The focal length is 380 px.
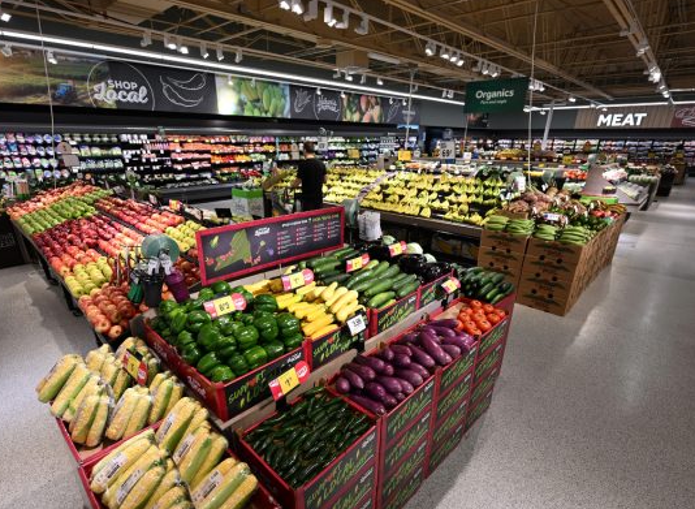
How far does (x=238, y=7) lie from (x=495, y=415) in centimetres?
758

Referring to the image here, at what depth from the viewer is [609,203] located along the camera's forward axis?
7.41 m

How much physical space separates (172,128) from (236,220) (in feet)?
29.3

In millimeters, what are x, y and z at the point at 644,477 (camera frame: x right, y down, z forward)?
(2019, 1519, 2542)

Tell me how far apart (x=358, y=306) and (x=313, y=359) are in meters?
0.48

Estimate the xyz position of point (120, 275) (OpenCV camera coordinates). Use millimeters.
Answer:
(-1903, 180, 3081)

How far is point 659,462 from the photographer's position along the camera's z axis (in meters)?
2.66

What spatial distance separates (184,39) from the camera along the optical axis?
8238mm

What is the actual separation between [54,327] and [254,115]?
1095 cm

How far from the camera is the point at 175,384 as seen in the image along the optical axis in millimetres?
1794

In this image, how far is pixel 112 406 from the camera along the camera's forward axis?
163cm

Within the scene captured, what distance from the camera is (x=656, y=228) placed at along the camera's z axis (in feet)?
32.3

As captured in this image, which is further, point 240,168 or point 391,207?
point 240,168

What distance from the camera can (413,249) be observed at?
3659 mm

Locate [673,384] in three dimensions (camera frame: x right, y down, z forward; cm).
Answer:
(302, 122, 353)

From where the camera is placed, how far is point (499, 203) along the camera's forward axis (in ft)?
20.2

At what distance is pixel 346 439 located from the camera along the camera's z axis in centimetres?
163

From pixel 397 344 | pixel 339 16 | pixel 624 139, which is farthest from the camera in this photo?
pixel 624 139

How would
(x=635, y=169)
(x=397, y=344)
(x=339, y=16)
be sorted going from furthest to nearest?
(x=635, y=169), (x=339, y=16), (x=397, y=344)

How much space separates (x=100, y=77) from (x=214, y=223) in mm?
8912

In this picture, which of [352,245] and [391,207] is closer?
[352,245]

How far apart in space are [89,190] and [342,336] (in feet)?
22.8

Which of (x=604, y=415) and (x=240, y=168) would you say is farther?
(x=240, y=168)
